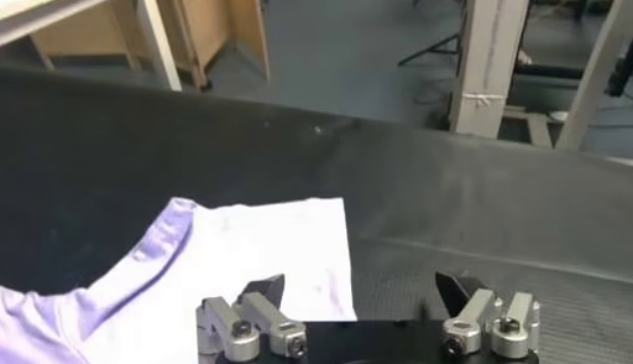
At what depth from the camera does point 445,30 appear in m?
2.516

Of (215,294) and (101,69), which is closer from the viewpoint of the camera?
(215,294)

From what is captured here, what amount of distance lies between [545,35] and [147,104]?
266.0cm

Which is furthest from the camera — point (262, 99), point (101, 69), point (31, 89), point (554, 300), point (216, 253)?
point (101, 69)

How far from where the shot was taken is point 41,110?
16.83 inches

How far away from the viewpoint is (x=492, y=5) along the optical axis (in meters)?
0.883

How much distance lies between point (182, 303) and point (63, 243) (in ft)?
0.358

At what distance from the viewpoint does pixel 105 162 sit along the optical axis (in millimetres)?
354

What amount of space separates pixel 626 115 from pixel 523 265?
195.0 centimetres

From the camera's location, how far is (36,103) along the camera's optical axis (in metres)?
0.439

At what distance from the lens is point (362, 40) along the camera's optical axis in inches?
97.66

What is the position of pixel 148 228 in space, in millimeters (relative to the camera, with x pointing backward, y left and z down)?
(-294, 118, 33)

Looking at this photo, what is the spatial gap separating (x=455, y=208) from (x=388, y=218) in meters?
0.049

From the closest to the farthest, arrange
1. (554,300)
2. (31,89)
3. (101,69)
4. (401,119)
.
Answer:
(554,300) < (31,89) < (401,119) < (101,69)

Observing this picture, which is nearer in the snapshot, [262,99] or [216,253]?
[216,253]

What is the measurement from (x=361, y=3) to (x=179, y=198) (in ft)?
9.941

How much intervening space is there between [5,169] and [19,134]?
0.181 ft

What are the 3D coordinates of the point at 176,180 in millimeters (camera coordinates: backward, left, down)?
(-331, 111, -1)

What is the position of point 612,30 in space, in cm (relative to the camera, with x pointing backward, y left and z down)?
(-98.0, -75.1, -38.4)

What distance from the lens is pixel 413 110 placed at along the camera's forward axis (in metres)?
1.842

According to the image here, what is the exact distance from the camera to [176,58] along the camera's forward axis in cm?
202.3

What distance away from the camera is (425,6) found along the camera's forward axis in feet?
9.308

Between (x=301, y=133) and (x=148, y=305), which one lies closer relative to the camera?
(x=148, y=305)
